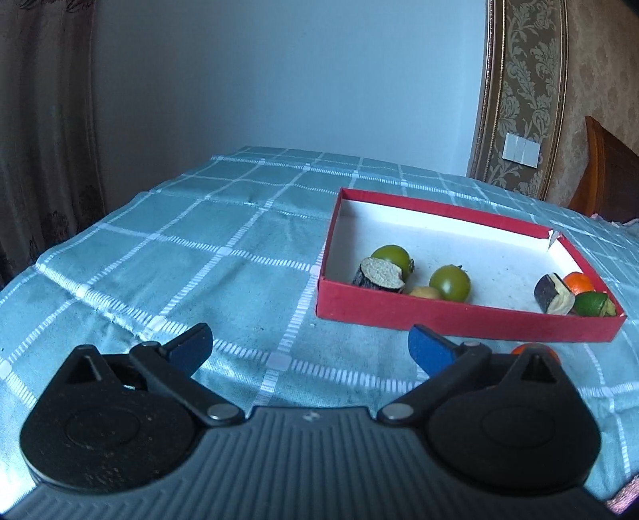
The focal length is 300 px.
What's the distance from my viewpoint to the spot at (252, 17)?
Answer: Roughly 63.6 centimeters
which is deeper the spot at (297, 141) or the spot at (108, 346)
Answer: The spot at (297, 141)
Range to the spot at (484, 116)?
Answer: Roughly 70.8 centimeters
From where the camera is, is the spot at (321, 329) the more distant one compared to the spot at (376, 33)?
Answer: Nope
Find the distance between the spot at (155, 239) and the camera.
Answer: Roughly 28.1 centimeters
